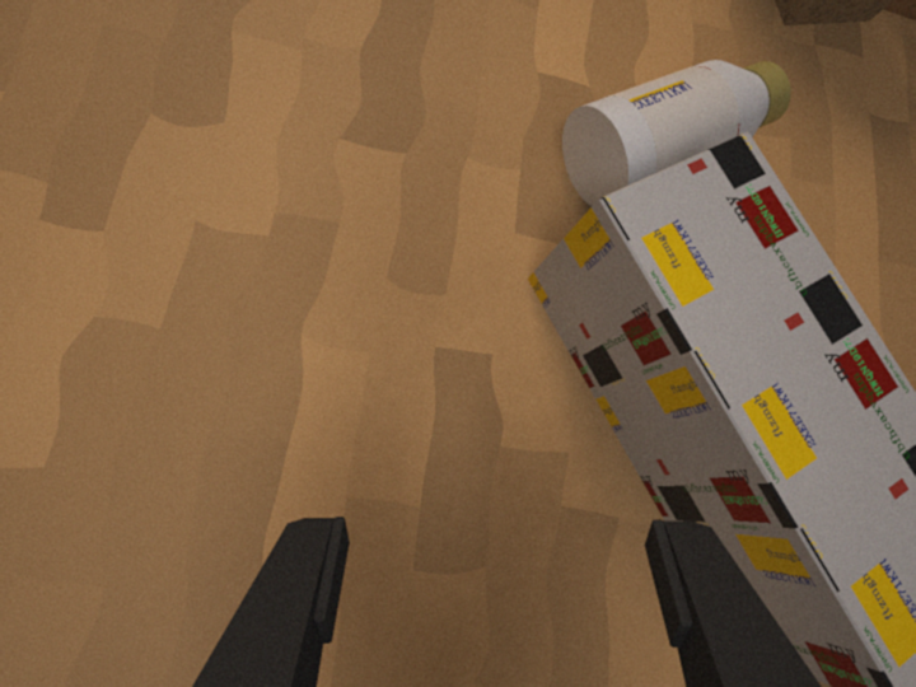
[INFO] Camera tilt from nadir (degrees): 18
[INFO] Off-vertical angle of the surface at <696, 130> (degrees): 60
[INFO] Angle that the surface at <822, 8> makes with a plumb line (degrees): 0
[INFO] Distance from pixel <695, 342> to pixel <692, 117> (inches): 4.7
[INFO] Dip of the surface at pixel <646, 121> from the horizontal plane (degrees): 3
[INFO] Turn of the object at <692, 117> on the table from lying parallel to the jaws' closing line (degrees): 28
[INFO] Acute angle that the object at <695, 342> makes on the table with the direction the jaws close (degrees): 61
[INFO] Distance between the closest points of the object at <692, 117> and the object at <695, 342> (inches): 0.3
